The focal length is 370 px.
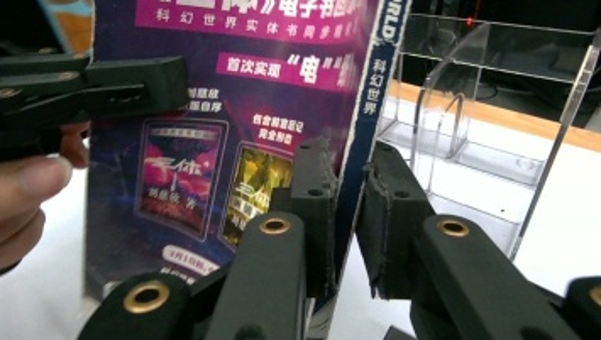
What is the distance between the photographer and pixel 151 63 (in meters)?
0.16

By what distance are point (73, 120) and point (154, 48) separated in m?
0.05

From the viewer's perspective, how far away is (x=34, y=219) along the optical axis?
0.19m

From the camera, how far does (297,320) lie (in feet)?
0.17

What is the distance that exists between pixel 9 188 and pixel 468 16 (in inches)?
79.88

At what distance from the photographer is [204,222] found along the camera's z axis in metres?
0.18

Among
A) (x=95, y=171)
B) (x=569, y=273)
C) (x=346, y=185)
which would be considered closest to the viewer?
(x=346, y=185)

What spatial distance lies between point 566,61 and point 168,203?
307mm

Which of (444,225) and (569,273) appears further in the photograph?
(569,273)

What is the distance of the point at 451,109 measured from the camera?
28.9 cm

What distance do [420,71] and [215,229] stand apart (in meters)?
1.58

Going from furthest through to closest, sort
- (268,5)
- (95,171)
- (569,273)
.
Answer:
1. (569,273)
2. (95,171)
3. (268,5)

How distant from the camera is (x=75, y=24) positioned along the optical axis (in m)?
0.21

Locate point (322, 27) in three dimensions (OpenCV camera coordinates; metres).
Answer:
(0.009, -0.057, 0.145)

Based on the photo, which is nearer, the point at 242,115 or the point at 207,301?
the point at 207,301

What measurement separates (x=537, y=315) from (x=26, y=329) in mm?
311

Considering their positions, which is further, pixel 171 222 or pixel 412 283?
pixel 171 222

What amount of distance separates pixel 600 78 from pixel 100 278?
1947mm

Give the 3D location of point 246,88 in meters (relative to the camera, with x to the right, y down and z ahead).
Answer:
(-0.024, -0.037, 0.166)

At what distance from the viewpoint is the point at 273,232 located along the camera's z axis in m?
0.07

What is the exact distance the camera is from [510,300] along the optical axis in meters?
0.05

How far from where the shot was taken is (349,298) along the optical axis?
25.1 cm

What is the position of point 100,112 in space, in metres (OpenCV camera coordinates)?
(-0.086, -0.025, 0.160)
